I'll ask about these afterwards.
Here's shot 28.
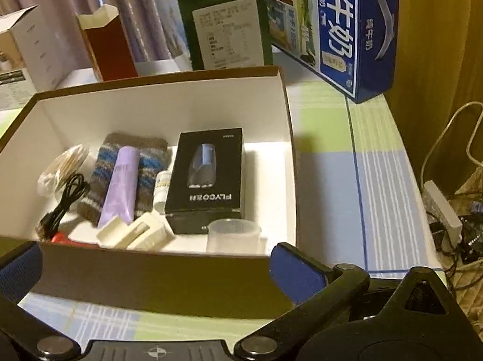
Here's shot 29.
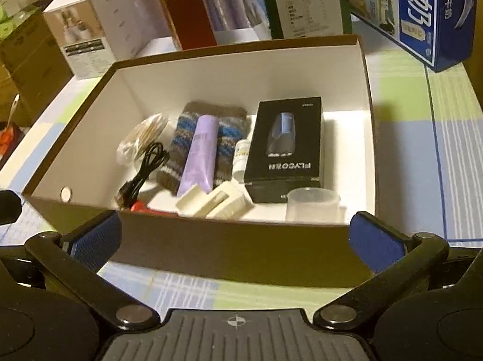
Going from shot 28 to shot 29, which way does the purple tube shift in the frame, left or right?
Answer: right
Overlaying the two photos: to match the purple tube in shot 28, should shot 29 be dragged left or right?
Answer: left
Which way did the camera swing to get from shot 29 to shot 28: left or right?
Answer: right
